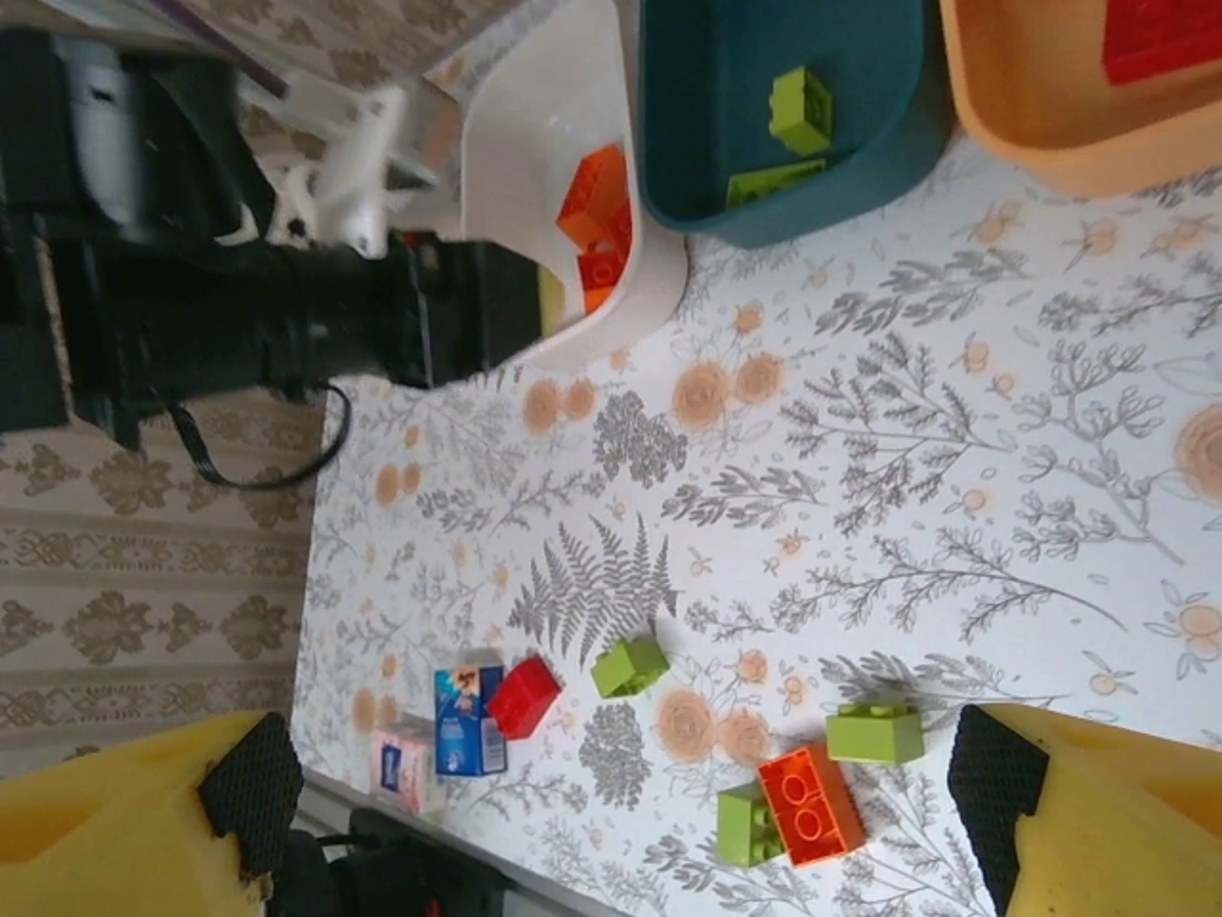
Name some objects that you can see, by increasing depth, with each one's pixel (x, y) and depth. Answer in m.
- green toy brick: [877, 732], 0.322 m
- orange plastic bin: [1032, 85], 0.343 m
- orange toy brick: [816, 816], 0.344 m
- green toy brick: [747, 835], 0.356 m
- green toy brick: [800, 107], 0.397 m
- green toy brick: [627, 669], 0.422 m
- green toy brick: [743, 188], 0.437 m
- teal plastic bin: [707, 67], 0.478 m
- red toy brick: [526, 694], 0.496 m
- orange toy brick: [600, 272], 0.500 m
- orange toy brick: [598, 186], 0.510 m
- blue small box: [468, 740], 0.515 m
- pink small box: [403, 751], 0.563 m
- white plastic bin: [560, 94], 0.568 m

